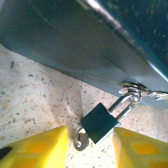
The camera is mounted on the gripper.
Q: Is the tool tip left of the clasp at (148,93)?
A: yes
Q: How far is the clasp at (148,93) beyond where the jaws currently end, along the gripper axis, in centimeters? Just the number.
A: 0.7
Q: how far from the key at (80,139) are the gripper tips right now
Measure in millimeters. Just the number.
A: 24
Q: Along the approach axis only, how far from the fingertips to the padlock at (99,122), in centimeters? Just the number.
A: 0.8
